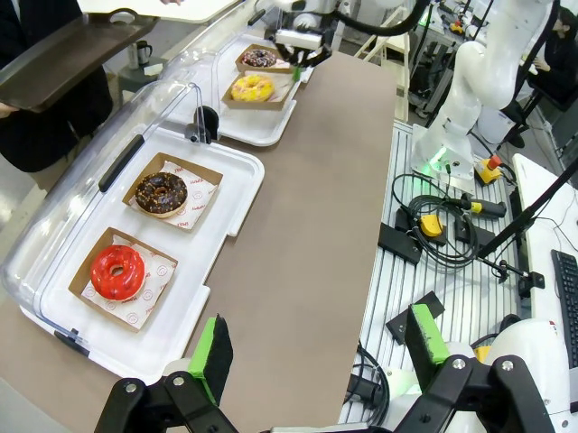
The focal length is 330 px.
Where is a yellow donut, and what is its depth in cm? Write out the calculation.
Pixel: (251, 87)
Edge pixels: (232, 88), (274, 88)
Span in pixels = 274 - 232 = 42 px
Physical span ~ 9.4 cm
Distance = focal length * physical span / span in pixels = 330 * 9.4 / 42 = 73.9 cm
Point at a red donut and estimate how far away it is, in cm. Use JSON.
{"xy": [117, 270], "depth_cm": 46.2}
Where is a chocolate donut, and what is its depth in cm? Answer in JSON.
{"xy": [161, 193], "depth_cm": 54.8}
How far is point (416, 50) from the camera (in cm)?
196.7
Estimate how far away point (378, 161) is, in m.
0.727
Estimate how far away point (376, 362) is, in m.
0.613
